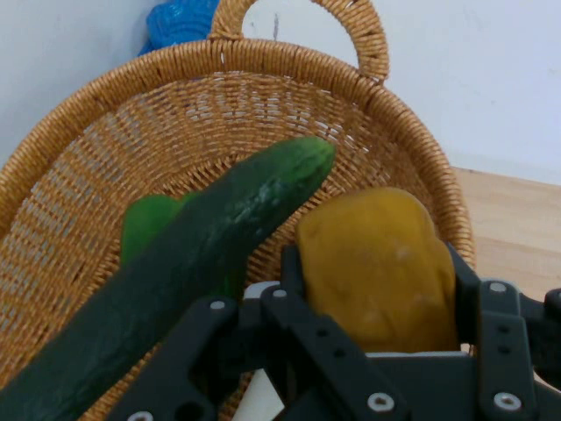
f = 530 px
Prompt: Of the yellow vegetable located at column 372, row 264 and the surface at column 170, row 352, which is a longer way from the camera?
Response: yellow vegetable located at column 372, row 264

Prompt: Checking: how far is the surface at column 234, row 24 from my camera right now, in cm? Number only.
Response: 34.6

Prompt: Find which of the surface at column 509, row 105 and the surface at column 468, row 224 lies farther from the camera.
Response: surface at column 509, row 105

